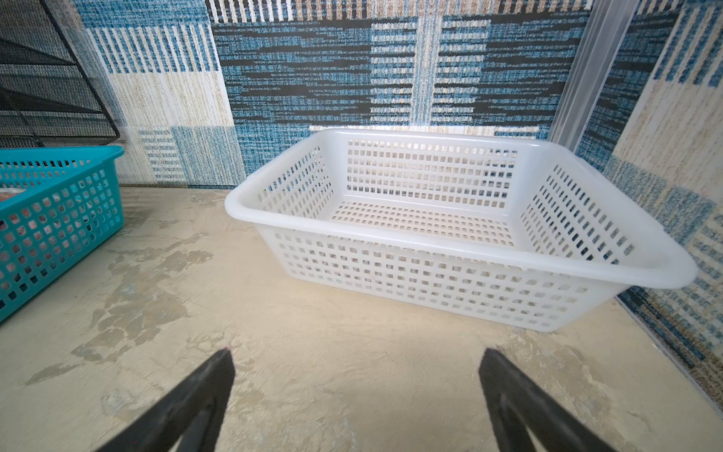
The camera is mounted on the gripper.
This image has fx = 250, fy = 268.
I'd like to know which is nearer the camera: the point at (x=75, y=239) or the point at (x=199, y=190).
(A) the point at (x=75, y=239)
(B) the point at (x=199, y=190)
=> (A)
Quick one: the point at (x=157, y=262) or the point at (x=495, y=217), which is farther out from the camera?
(A) the point at (x=157, y=262)
(B) the point at (x=495, y=217)
=> (B)
Is the point at (x=533, y=305) nearer to the point the photo was taken from than the point at (x=552, y=214)?
(A) No
(B) Yes
=> (B)
From this vantage point, how far off is the point at (x=394, y=413)?
(A) 0.736 m
(B) 0.188 m
(C) 0.372 m
=> (B)
Report the point-to-point distance between the point at (x=157, y=262) and the point at (x=533, y=305).
(A) 0.294 m
(B) 0.417 m
=> (B)
